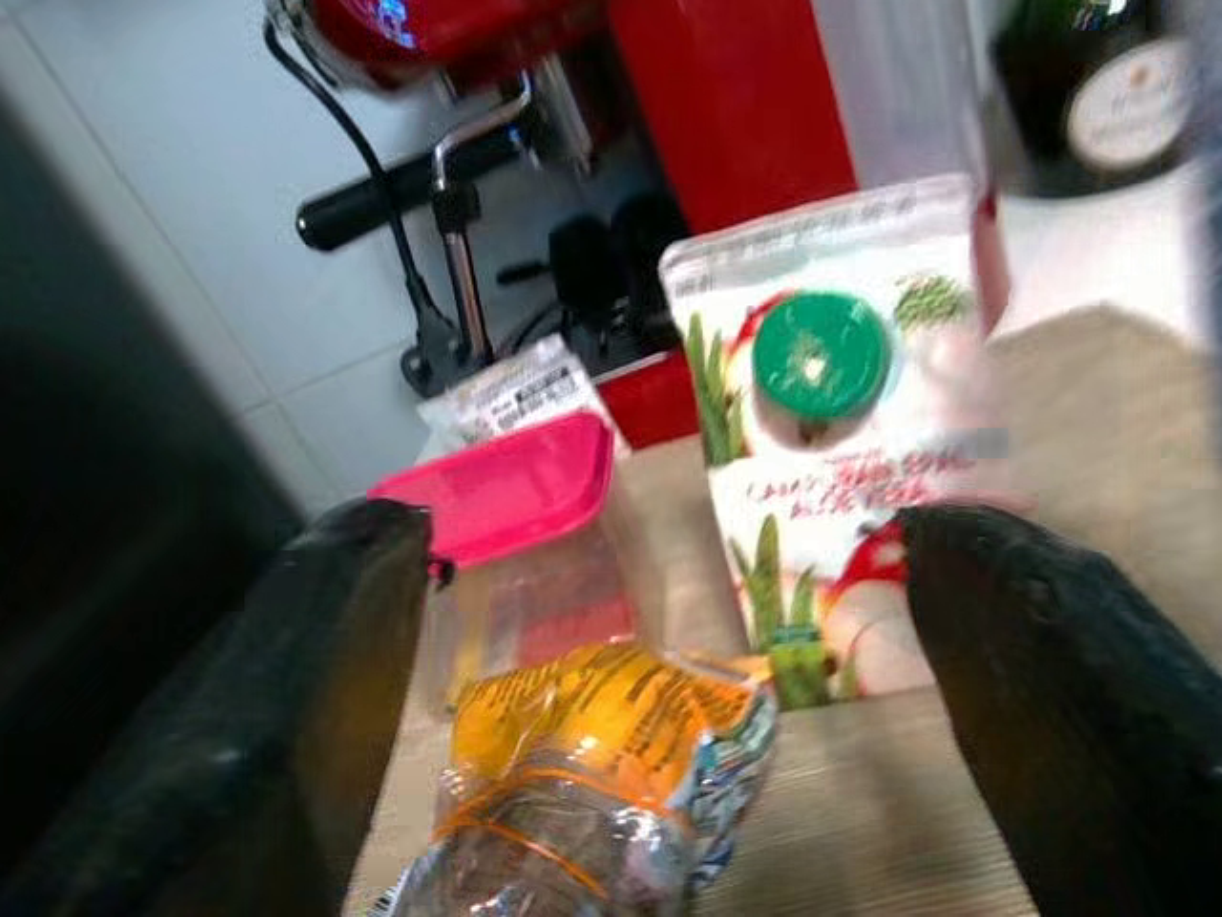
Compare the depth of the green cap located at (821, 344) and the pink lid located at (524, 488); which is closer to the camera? The green cap.
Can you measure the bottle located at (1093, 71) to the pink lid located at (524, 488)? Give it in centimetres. 35.2 cm.
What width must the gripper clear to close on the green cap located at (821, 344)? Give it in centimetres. 3.0 cm.
